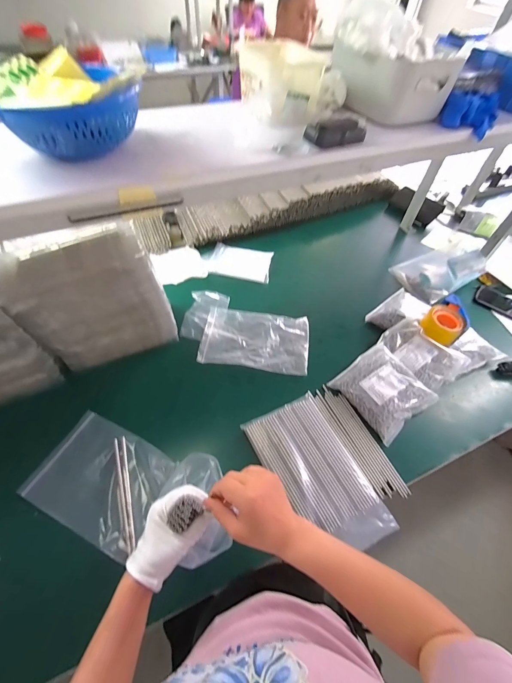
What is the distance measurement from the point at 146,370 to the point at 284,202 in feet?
2.405

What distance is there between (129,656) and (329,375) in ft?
1.977

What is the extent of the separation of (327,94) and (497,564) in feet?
5.626

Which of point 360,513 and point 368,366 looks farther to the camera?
point 368,366

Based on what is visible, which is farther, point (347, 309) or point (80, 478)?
point (347, 309)

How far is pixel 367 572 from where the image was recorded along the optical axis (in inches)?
13.07

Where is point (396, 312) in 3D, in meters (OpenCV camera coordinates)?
(0.392, -0.080, 0.853)

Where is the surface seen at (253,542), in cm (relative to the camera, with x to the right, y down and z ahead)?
(-0.3, 22.4, 34.0)

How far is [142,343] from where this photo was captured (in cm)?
77.3

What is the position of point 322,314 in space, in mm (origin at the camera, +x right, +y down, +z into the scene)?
(204, -84, 939)

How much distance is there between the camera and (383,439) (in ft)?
2.237

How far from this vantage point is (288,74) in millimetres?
501

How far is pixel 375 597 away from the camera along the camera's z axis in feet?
1.052

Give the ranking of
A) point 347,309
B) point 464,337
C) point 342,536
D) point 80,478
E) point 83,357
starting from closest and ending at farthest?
point 342,536, point 80,478, point 83,357, point 464,337, point 347,309

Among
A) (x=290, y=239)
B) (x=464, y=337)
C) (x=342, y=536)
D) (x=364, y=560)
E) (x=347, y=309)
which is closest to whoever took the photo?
(x=364, y=560)

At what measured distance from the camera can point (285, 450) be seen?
2.148ft

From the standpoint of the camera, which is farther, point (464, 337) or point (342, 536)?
point (464, 337)

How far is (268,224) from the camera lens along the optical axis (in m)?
1.094

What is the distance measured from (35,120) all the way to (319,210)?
0.964 m

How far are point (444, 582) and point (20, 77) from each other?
201.8 centimetres

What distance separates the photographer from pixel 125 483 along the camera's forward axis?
615 mm

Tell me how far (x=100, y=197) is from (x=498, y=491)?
1.750 meters

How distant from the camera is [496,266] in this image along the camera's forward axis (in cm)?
105.0
